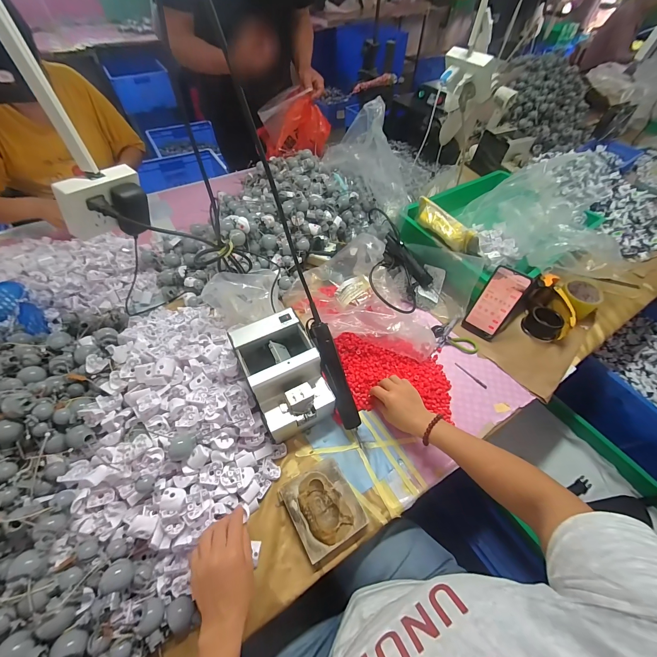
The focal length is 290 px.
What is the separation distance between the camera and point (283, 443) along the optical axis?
53.8 cm

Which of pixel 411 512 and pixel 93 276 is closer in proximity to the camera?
pixel 93 276

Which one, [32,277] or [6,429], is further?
[32,277]

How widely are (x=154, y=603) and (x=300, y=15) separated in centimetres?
182.2

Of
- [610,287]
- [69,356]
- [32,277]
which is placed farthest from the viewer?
[610,287]

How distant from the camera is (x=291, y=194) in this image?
2.799ft

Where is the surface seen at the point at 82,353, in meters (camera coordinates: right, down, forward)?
(-0.440, 0.045, 0.527)

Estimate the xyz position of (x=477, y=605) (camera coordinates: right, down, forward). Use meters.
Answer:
(0.129, 0.239, 0.255)

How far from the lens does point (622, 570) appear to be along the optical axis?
223 mm

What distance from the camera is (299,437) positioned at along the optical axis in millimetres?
557

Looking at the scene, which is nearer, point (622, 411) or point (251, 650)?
point (251, 650)

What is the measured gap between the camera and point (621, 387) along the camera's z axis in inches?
35.12

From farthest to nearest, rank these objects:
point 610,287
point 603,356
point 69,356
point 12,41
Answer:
1. point 603,356
2. point 610,287
3. point 69,356
4. point 12,41

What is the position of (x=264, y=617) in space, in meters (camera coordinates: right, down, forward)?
(-0.093, 0.418, 0.427)

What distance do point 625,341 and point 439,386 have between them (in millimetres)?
986

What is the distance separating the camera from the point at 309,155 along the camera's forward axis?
99.1 cm

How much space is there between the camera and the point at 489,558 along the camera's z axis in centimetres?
82.0

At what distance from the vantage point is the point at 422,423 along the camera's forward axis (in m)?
0.506

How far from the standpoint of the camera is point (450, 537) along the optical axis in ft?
2.878

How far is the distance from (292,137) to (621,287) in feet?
3.853

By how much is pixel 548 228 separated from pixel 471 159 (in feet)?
2.151

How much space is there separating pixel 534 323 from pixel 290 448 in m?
0.649

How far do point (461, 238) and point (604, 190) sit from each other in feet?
2.842
